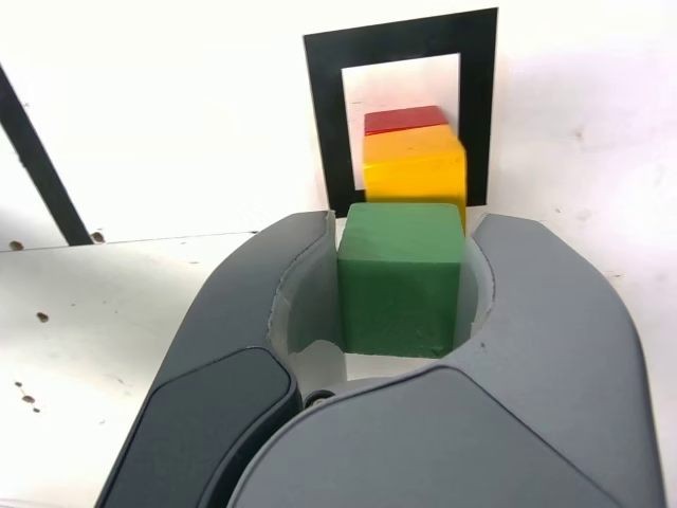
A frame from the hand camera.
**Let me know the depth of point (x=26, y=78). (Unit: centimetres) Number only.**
23.2

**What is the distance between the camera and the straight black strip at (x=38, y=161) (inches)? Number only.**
10.2

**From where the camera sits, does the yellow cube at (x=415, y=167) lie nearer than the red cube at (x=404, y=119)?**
yep

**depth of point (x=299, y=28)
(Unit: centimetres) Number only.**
21.0

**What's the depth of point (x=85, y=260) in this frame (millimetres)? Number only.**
298

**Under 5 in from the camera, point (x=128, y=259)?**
nope

